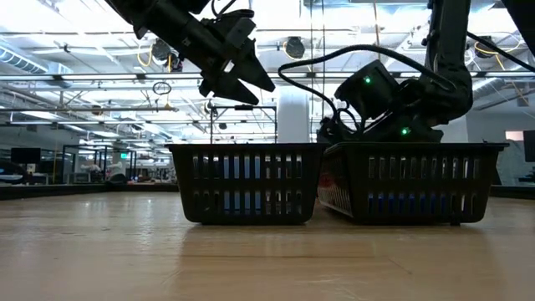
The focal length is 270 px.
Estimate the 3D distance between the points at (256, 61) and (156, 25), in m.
0.148
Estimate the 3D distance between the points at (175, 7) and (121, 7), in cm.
7.9
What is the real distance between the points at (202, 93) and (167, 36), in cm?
12.0
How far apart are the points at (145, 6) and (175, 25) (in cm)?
4.8
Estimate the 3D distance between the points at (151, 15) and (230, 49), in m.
0.135
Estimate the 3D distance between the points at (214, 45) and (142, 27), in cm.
10.3
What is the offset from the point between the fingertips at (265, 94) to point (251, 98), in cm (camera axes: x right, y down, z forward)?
-2.5, 0.1, 2.4
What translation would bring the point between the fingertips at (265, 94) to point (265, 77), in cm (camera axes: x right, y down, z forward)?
0.0, -1.8, -4.2
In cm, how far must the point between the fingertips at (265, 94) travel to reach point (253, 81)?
5.5
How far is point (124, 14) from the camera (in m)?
0.406
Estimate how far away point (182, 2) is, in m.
0.412
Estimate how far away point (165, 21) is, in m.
0.382
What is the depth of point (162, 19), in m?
0.381
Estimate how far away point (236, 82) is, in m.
0.476
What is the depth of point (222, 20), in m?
0.416
